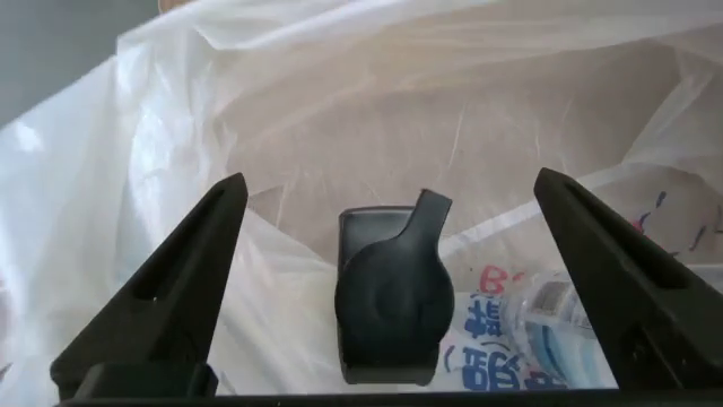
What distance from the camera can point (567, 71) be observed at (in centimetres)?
23.6

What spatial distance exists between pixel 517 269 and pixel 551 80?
123 millimetres

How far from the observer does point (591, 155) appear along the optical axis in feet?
0.784

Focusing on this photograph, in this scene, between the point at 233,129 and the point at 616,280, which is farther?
the point at 233,129

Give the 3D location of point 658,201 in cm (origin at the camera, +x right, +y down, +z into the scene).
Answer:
(18.6, 0.0, 23.1)

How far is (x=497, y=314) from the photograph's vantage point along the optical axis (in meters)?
0.201

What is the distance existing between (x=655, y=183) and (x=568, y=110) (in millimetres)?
71

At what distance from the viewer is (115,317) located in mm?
70

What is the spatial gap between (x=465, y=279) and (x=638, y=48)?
185 mm

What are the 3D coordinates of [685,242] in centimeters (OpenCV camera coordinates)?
(19.9, 2.5, 22.7)

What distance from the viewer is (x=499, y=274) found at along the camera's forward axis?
22.5 cm

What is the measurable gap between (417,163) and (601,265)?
0.517ft

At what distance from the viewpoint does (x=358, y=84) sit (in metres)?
0.227

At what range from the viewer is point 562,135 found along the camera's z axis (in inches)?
9.44

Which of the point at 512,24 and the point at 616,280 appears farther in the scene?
the point at 512,24

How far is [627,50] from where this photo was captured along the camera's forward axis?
0.236 meters

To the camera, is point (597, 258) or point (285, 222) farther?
point (285, 222)
